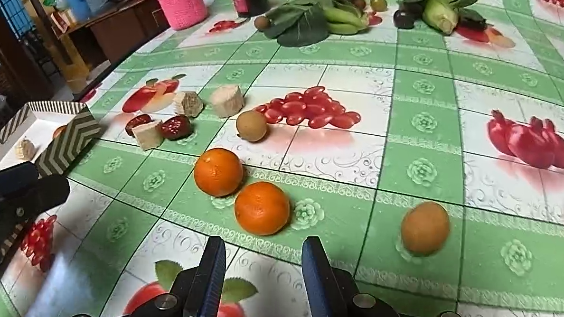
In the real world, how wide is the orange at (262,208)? It's about 0.031 meters across.
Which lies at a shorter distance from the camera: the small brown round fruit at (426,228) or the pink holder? The small brown round fruit, by the look of it.
